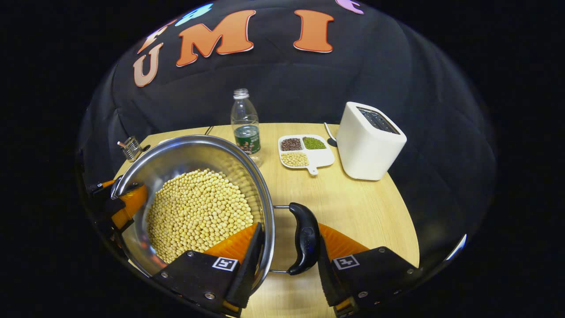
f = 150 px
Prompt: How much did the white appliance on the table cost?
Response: I can't tell what it cost from a photo.

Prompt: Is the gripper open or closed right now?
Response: The gripper is open, with its fingers apart on either side of the black handle.

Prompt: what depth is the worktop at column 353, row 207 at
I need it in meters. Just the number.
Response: 0.265

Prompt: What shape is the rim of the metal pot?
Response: Round

